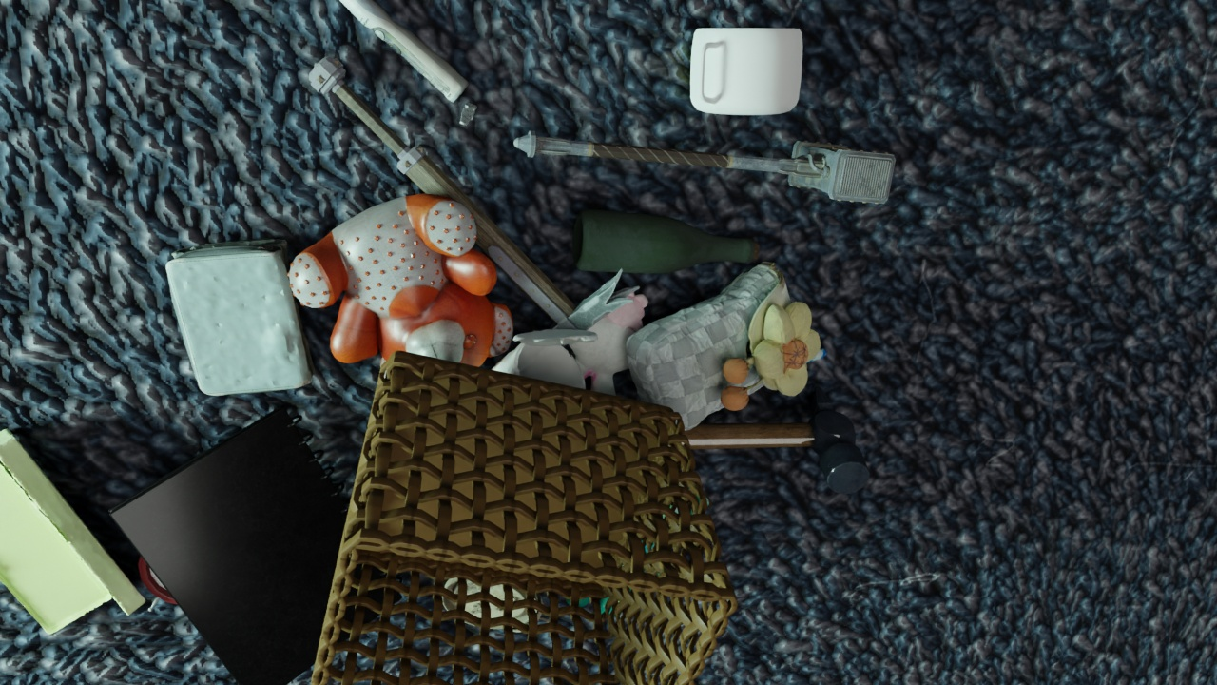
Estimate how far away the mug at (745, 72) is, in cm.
74.1
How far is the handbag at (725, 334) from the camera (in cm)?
80.8
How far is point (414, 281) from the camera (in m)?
0.699
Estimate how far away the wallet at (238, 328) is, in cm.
74.4
